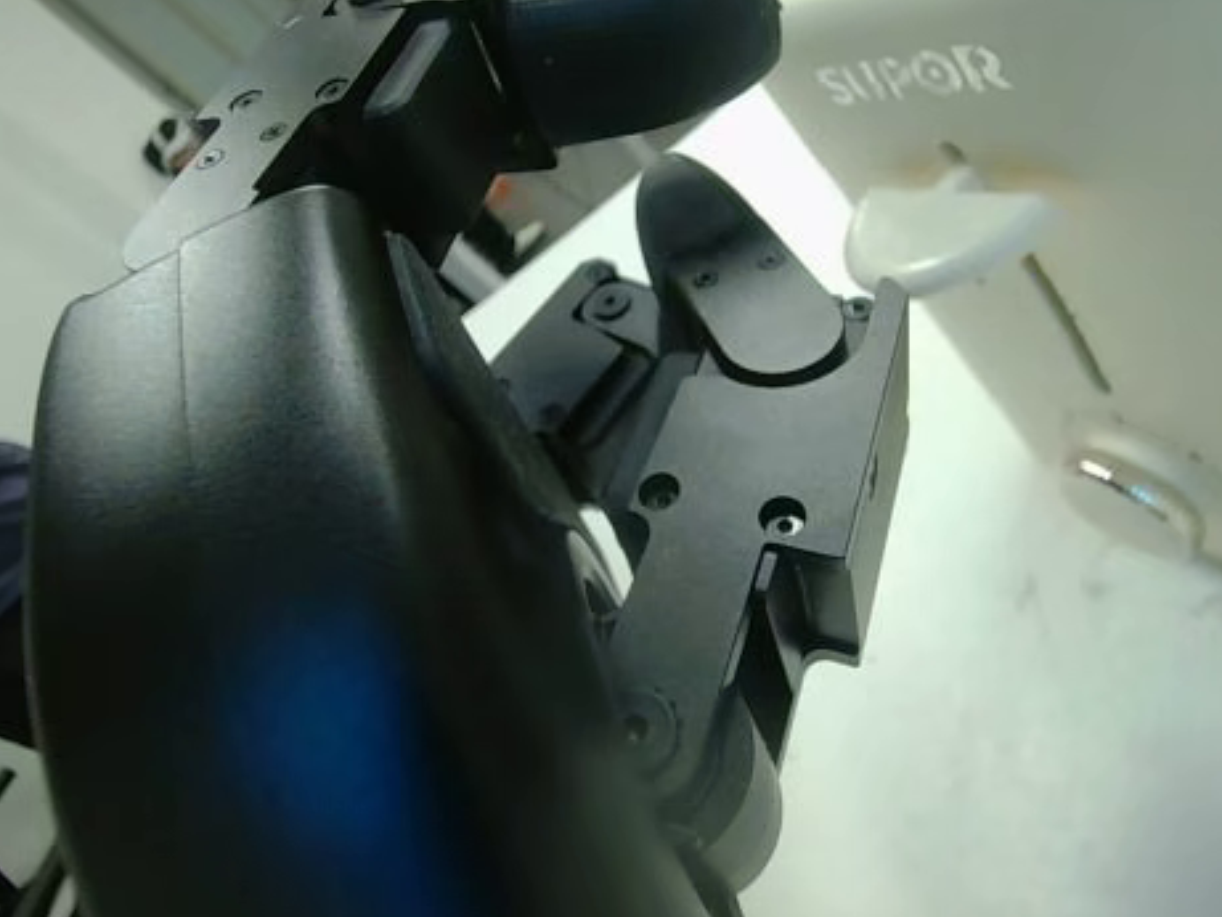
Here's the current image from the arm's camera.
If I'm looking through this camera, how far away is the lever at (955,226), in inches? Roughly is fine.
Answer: About 5 in
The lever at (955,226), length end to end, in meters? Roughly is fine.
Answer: About 0.03 m
